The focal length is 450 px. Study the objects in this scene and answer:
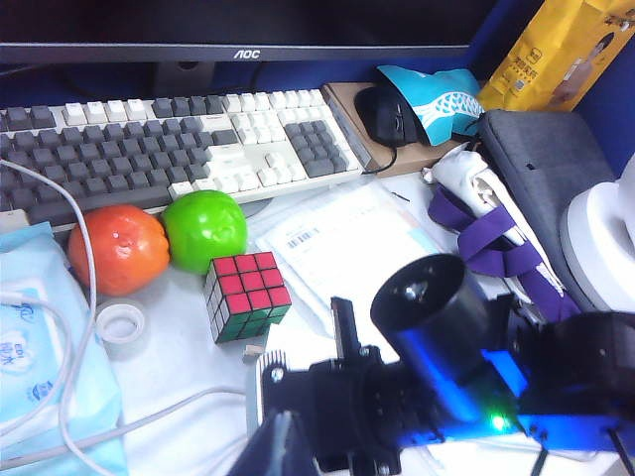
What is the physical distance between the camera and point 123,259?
35.9 centimetres

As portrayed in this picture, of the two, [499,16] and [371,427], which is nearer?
[371,427]

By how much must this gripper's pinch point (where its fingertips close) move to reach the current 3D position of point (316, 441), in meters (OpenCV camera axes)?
(0.003, 0.097, 0.205)

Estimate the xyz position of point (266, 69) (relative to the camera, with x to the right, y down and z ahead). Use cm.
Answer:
(-7.6, -21.6, 57.6)

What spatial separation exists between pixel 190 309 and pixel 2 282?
147 millimetres

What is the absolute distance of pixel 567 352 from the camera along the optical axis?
0.25m

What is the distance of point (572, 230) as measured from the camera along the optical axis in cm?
56.7

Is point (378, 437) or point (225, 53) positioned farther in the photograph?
point (225, 53)

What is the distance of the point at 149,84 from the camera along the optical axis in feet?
1.61

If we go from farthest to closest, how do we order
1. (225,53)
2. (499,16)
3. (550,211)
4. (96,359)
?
(499,16) → (550,211) → (225,53) → (96,359)

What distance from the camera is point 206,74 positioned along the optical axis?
1.679 feet

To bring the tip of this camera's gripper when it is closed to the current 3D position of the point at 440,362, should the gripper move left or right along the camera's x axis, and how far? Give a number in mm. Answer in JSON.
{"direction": "right", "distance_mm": 70}

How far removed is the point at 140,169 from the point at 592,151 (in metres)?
0.69

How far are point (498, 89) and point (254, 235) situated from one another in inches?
19.65

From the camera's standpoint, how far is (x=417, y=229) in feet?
1.92

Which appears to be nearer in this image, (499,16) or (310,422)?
(310,422)

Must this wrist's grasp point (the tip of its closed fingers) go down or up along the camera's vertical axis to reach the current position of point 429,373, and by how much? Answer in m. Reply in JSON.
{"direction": "down", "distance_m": 0.037}

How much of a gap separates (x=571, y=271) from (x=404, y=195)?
23.0cm

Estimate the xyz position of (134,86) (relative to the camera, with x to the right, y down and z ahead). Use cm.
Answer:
(-21.2, -16.9, 50.0)

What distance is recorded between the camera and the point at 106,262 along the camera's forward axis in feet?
1.17

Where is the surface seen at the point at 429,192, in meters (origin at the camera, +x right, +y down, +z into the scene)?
(0.150, -0.067, 0.654)

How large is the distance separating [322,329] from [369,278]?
0.287ft

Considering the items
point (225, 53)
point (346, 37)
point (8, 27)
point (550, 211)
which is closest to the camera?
point (8, 27)

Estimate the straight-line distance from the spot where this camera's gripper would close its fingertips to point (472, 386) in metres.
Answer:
0.18

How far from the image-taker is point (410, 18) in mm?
459

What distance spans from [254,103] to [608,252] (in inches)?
18.00

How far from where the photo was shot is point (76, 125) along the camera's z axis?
43.9 cm
